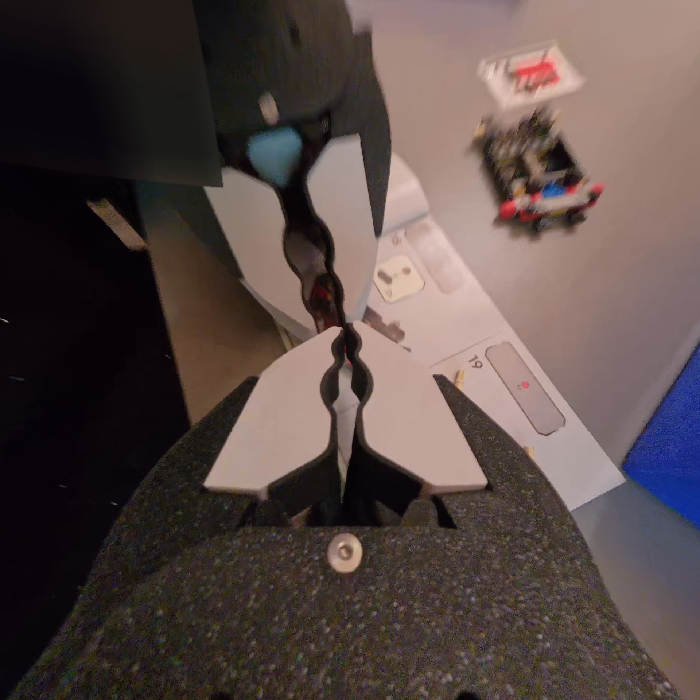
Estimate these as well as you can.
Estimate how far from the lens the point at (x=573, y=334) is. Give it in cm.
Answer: Approximately 17.5cm.
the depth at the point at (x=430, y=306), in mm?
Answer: Its depth is about 184mm.
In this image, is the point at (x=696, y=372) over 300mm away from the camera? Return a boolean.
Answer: false
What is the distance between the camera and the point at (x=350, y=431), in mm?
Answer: Its depth is about 164mm.
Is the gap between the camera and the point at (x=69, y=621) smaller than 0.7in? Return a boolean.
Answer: false
